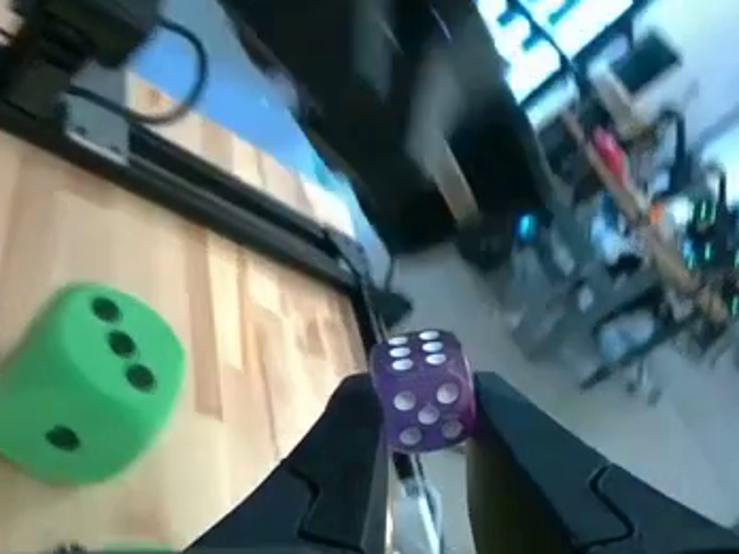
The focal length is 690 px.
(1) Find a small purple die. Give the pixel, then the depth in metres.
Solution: [425, 391], 0.10 metres
